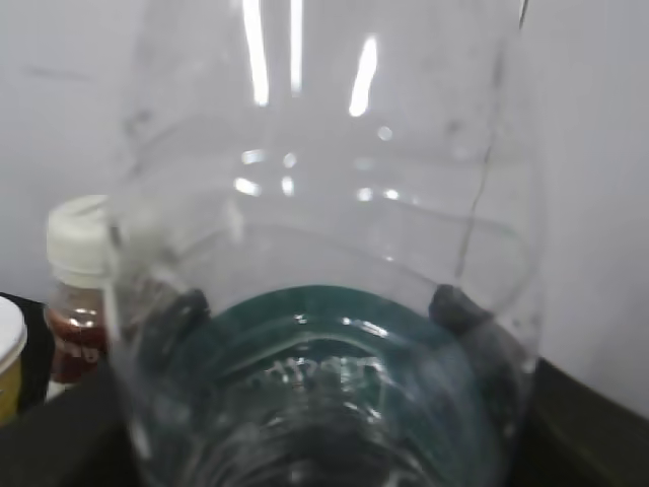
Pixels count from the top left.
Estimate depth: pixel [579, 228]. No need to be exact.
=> Approx. 264 millimetres.
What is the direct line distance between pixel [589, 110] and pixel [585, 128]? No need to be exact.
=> Approx. 9 millimetres.
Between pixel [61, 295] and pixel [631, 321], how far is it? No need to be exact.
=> Approx. 290 millimetres.
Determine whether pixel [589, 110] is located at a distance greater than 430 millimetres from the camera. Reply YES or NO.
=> NO.
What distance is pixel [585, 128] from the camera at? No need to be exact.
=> Approx. 241 millimetres.
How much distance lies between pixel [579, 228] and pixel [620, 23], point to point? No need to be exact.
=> Approx. 100 millimetres.
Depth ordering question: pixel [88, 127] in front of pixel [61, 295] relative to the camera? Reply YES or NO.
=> NO.
